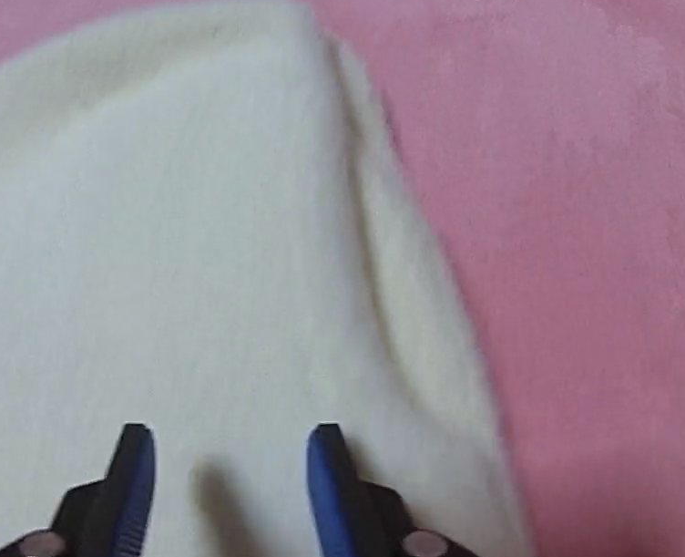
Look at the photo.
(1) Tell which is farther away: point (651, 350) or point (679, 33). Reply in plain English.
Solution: Point (679, 33) is the farther one.
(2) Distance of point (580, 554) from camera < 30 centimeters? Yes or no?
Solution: Yes.
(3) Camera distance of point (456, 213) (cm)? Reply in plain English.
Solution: Estimated at 20.7 centimeters.
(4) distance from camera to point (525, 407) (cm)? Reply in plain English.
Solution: The depth is 18.2 centimeters.
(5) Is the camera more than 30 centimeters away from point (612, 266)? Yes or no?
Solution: No.
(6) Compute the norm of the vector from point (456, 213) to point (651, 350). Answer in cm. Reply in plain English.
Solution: About 8.9 centimeters apart.
